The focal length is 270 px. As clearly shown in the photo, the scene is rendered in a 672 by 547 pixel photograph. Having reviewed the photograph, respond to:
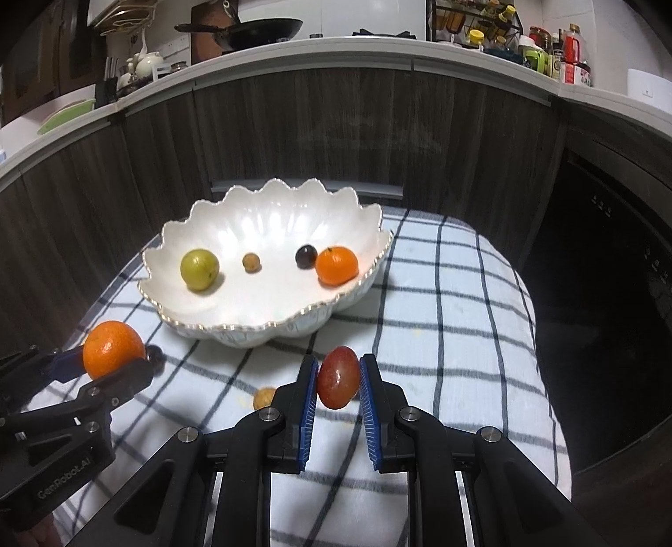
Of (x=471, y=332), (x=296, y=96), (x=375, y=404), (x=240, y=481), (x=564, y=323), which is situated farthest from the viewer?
(x=296, y=96)

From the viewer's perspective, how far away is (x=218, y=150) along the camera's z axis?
2.256 feet

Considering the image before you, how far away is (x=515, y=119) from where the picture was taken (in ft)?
1.526

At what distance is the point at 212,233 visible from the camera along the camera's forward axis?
14.13 inches

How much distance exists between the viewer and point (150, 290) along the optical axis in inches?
9.04

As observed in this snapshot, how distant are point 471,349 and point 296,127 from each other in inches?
24.94

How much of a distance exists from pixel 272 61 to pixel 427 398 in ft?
2.413

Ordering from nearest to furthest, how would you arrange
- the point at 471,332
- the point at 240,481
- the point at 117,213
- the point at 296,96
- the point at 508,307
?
the point at 240,481, the point at 471,332, the point at 508,307, the point at 296,96, the point at 117,213

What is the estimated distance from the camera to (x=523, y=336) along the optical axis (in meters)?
0.235

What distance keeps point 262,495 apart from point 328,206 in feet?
1.187

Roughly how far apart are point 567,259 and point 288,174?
2.448 feet

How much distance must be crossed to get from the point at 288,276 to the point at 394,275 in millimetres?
128

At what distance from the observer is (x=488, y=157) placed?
0.553m

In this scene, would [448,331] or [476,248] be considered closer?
[448,331]

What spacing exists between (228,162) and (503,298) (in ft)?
2.507

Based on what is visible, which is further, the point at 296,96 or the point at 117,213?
the point at 117,213

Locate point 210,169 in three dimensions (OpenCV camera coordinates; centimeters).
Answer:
(-38.8, -32.8, 73.3)

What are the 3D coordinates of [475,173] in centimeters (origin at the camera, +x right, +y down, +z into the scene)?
(35.1, -25.9, 58.8)

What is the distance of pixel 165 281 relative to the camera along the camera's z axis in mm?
267

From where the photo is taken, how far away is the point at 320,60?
491 mm

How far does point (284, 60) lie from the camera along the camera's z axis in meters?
0.499

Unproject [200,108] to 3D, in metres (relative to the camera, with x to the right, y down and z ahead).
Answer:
(-0.389, -0.481, 0.604)

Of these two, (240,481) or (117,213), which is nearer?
(240,481)
